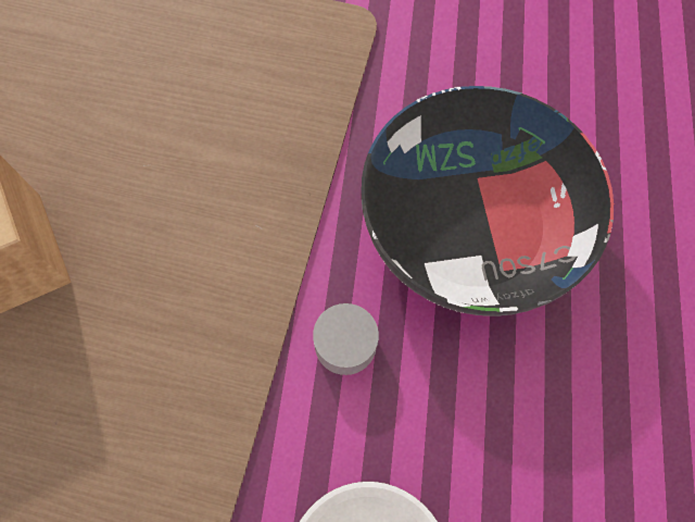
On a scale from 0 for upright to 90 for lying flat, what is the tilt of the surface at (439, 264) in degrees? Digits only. 90
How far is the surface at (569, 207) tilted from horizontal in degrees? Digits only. 44
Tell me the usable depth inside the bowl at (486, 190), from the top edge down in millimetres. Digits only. 31
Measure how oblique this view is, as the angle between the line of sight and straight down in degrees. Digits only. 21
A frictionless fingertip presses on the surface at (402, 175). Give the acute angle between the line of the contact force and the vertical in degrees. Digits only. 37
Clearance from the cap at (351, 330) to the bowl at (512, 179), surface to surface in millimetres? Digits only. 20
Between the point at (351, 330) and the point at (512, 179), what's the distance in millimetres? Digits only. 112
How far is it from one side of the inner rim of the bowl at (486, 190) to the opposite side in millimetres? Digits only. 106
